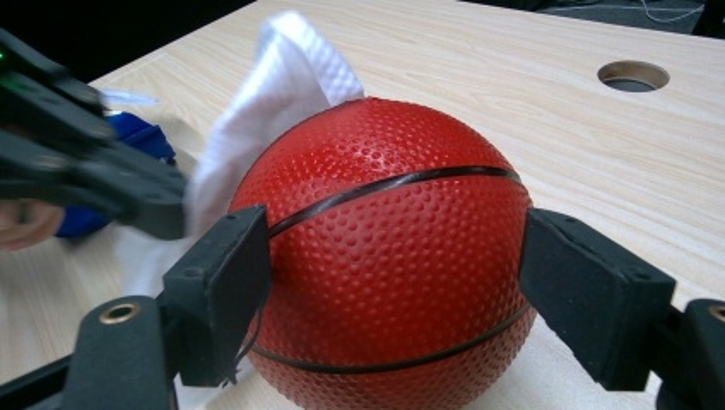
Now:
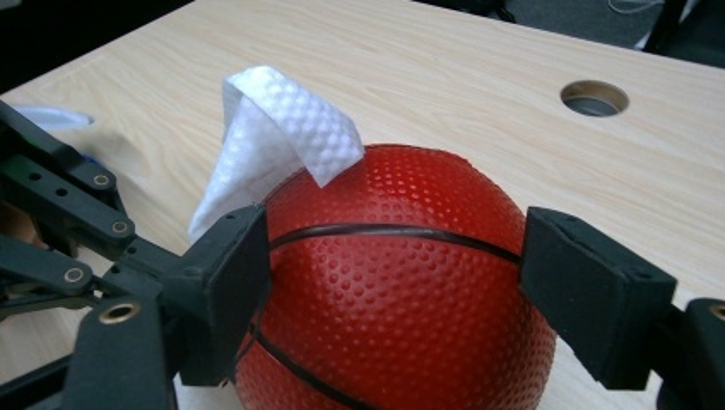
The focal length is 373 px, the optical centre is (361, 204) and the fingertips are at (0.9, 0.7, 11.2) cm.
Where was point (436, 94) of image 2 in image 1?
[474, 77]
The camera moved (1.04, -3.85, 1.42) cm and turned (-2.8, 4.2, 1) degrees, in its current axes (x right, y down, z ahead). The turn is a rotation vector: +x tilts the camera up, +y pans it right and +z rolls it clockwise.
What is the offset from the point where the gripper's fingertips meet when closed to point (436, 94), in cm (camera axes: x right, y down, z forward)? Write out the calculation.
Same point in image 1: (474, 77)
Lens distortion: small
Corrected for the turn = (474, 77) rotated by (2.8, -4.2, -1) degrees = (444, 57)
Parallax in y = 57 - 94 = -37 px
Pixels from centre = 57 - 204 = -147 px
Depth = (focal length * move down - pixels from centre * move ahead) / parallax = (373 * (-3.85) - (-147) * 1.42) / (-37) = (-1436.05 - (-208.74)) / (-37) = -1227.31 / (-37) = 33.2 cm
Right of the camera = (x - centre x) * depth / focal length = (436 - 361) * 33.2 / 373 = 6.7 cm
Down from the camera = (y - centre y) * depth / focal length = (94 - 204) * 33.2 / 373 = -9.8 cm
Offset = (right, down, depth) - fingertips = (6.7, -9.8, 33.2) - (0.9, 0.7, 11.2) = (5.8, -10.5, 22.0) cm
Between the fingers? no
